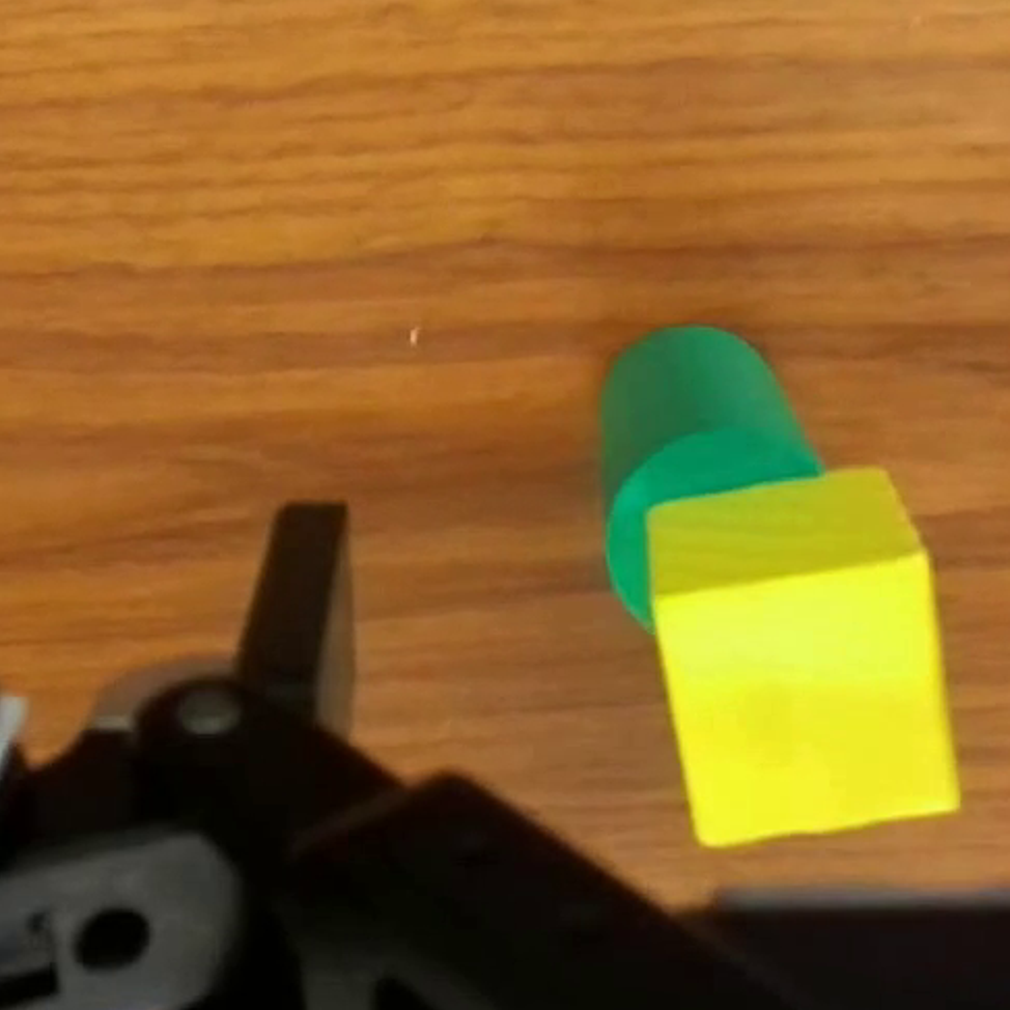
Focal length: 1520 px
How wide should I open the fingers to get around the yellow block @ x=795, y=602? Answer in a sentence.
A grasp on the yellow block @ x=795, y=602 requires a jaw opening of about 30 mm.
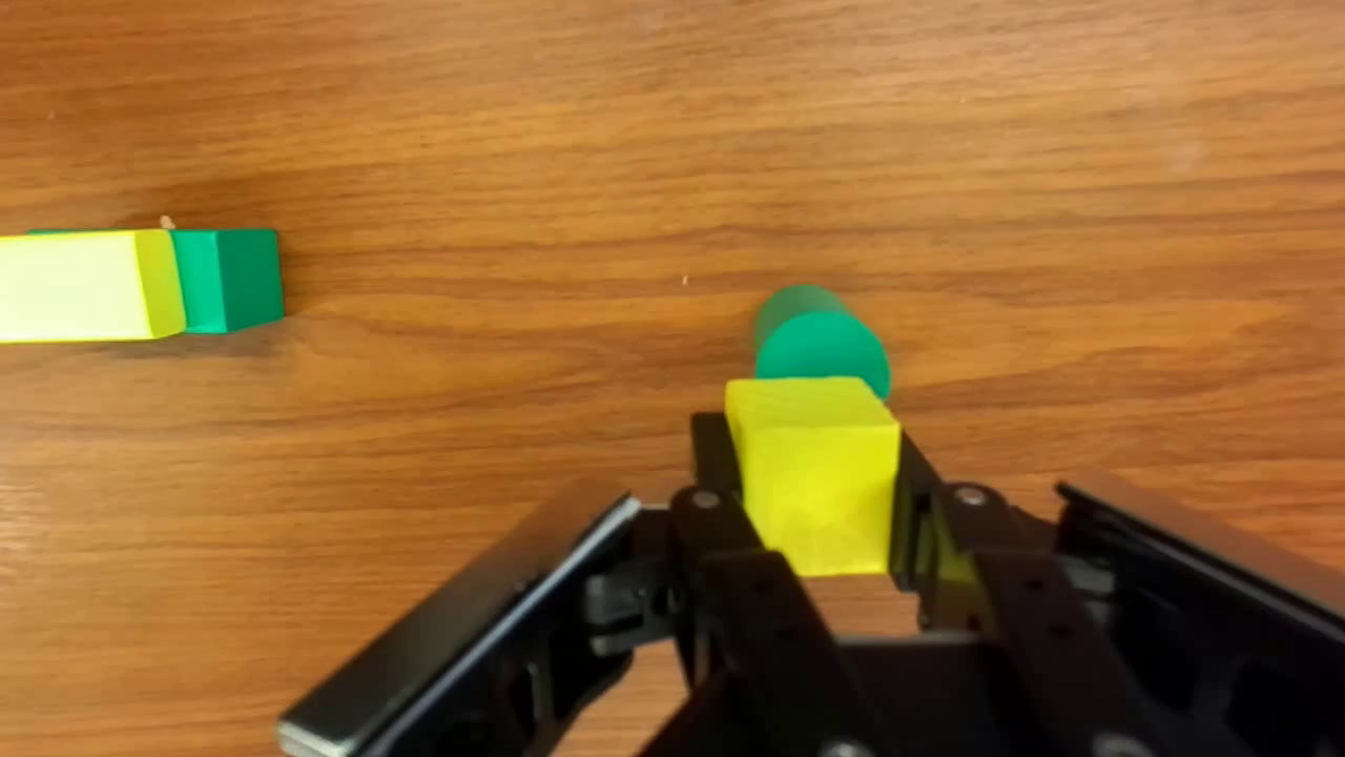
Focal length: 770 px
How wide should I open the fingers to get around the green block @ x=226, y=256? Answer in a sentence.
A grasp on the green block @ x=226, y=256 requires a jaw opening of about 29 mm.
